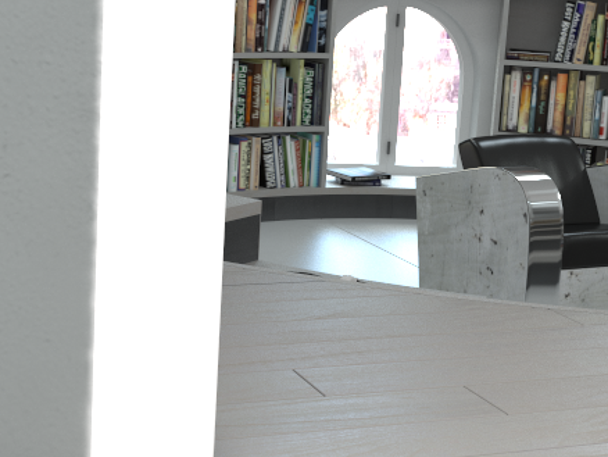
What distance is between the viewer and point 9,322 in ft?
4.63

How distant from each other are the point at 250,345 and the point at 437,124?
32.4 metres

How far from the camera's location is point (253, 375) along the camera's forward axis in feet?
6.58

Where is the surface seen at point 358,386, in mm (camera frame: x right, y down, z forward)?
(86, 252, 1988)

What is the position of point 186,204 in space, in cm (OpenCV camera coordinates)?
(-14, -3, 147)

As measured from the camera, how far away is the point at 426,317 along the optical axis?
7.92 feet

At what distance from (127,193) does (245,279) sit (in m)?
1.18

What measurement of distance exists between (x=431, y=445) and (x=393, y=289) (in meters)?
0.86

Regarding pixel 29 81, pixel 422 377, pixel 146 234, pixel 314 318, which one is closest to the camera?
pixel 29 81

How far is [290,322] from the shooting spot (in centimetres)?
231

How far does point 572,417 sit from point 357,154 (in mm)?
31992

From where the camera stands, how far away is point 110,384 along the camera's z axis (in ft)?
4.86

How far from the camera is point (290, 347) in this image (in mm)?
2162

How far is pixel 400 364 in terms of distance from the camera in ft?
6.94

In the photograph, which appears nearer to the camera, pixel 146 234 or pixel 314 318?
pixel 146 234

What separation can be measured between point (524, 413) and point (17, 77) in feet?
3.22

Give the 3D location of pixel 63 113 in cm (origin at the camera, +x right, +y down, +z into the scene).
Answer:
(-27, -13, 138)

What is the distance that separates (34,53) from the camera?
53.4 inches

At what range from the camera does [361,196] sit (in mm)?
6823

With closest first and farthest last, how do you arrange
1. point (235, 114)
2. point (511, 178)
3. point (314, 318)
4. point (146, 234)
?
point (146, 234) → point (314, 318) → point (511, 178) → point (235, 114)

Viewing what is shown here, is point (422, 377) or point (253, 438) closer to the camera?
point (253, 438)

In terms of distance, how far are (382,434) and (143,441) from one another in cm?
42

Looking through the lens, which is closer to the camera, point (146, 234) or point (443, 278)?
point (146, 234)
